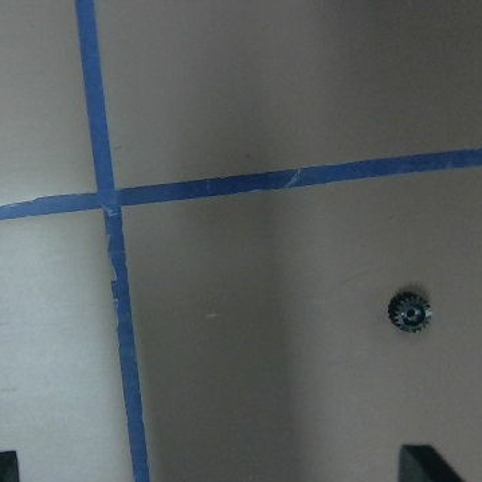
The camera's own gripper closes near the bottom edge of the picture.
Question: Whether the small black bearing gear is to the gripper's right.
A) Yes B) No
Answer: A) Yes

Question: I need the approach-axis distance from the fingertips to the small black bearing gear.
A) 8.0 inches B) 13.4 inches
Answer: A) 8.0 inches

